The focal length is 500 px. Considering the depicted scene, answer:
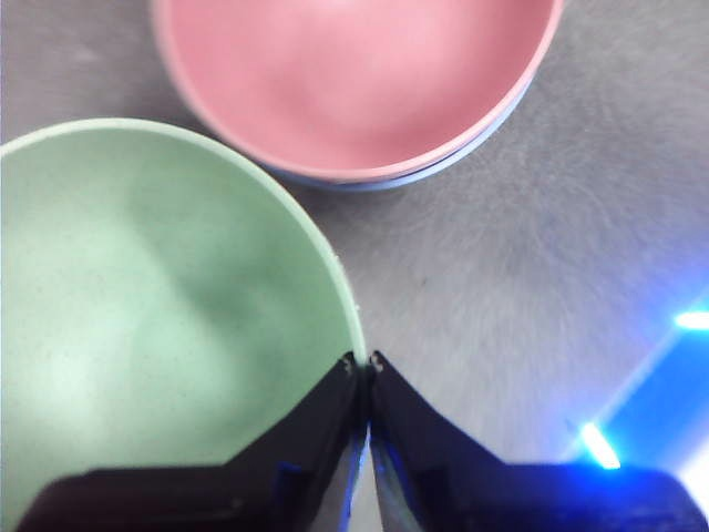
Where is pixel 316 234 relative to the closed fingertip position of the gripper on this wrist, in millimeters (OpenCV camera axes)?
(-13, -36, 6)

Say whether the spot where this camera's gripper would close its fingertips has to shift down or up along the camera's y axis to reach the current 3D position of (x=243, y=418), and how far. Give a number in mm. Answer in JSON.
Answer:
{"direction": "down", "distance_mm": 26}

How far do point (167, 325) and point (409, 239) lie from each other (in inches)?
5.56

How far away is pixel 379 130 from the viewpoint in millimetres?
260

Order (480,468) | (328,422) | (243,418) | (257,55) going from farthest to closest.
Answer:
(257,55) > (243,418) > (328,422) > (480,468)

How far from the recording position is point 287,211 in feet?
0.467

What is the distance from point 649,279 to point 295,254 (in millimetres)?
194

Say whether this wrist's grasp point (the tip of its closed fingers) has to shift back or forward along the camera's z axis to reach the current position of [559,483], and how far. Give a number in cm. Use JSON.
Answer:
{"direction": "back", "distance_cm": 7.8}

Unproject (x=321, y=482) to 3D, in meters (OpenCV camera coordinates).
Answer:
(-0.007, 0.035, 0.082)

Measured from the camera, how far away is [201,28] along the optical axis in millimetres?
216

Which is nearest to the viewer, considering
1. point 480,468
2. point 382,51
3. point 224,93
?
point 480,468

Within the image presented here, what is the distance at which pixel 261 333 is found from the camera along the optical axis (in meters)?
0.177

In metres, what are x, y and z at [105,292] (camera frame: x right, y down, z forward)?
(-0.087, 0.009, 0.171)

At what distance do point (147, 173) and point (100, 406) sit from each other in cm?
8.2

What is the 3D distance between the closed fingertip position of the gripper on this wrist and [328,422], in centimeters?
4.0

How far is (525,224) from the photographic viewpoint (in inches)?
10.55

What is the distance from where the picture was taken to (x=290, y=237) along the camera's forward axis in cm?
15.3

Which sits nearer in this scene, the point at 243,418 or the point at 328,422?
the point at 328,422

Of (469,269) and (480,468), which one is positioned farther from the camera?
(469,269)

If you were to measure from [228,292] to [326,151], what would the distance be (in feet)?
0.295

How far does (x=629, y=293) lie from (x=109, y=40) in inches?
13.37

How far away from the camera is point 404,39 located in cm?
27.2

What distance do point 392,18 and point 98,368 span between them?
8.84 inches

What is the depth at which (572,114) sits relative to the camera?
0.877ft

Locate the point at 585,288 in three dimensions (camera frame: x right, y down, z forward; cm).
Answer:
(11.5, 1.1, 26.1)

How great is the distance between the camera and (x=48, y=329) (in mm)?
165

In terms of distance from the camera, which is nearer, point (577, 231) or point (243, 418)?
point (243, 418)
